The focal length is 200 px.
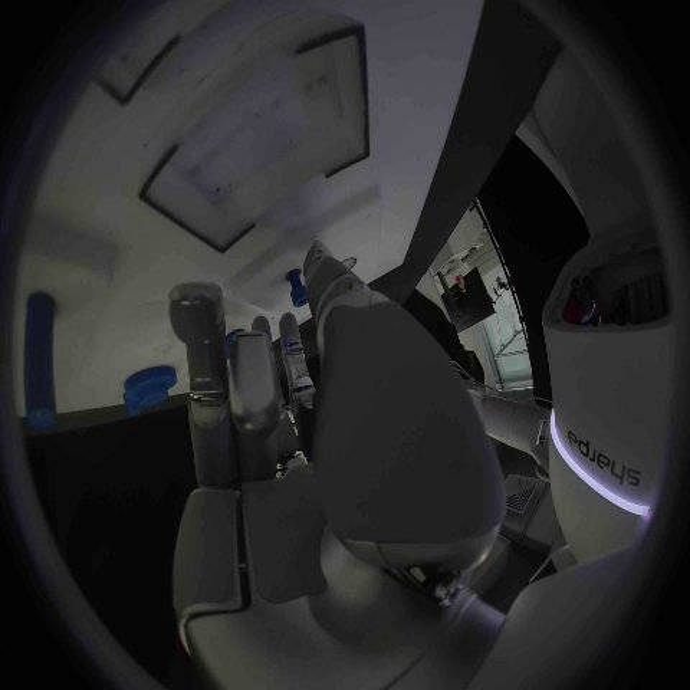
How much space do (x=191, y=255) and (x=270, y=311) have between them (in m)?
0.103

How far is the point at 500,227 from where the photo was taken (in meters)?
0.846

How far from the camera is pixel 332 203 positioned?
0.100 meters

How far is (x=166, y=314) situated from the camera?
0.318ft

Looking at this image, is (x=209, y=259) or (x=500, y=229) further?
(x=500, y=229)

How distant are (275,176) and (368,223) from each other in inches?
3.43

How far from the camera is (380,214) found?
127 mm

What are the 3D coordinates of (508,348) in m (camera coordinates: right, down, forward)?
(3.047, 0.102, 2.773)

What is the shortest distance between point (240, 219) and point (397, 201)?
0.113 metres

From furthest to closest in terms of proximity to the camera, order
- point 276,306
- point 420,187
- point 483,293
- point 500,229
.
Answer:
point 483,293 → point 500,229 → point 276,306 → point 420,187

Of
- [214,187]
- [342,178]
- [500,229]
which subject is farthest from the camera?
[500,229]

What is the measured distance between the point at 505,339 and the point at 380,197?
3963mm

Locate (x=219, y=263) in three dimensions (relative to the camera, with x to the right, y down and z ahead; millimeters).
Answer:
(-70, -36, 96)

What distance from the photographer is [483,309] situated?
1402mm

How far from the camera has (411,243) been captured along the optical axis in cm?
21.4

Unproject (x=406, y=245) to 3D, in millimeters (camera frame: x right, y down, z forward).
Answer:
(76, -90, 210)

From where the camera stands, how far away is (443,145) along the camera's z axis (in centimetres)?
8.9

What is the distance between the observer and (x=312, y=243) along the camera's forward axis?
116 millimetres

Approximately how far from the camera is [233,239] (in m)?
0.066

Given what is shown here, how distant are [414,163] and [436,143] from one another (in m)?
0.018

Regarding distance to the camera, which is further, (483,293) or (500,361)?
(500,361)

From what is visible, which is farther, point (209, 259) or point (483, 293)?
point (483, 293)

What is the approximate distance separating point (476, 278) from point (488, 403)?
1.349m
